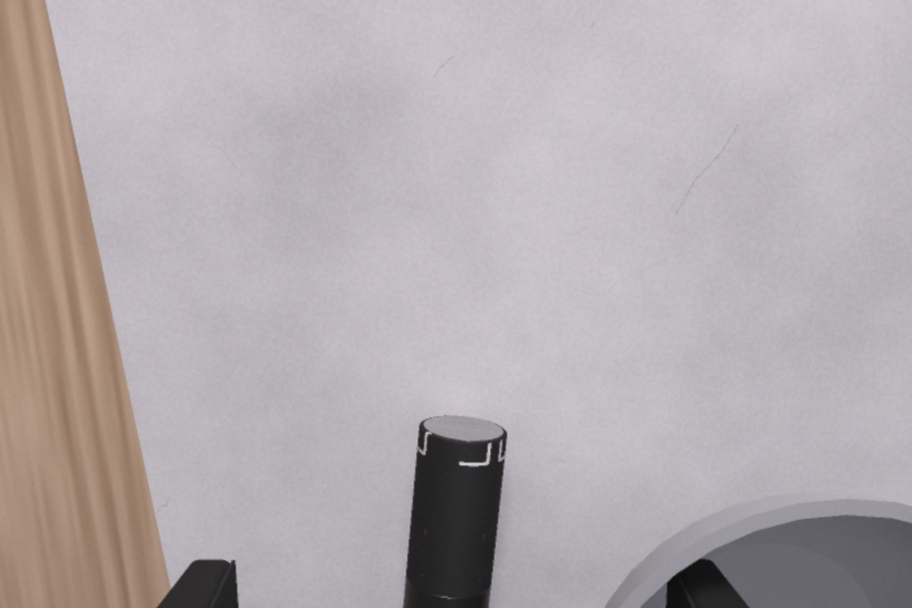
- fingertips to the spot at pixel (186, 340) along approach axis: 2 centimeters
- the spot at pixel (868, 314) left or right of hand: Right
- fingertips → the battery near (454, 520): 2 centimeters
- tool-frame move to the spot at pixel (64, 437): Left 9 centimeters, up 3 centimeters, forward 2 centimeters
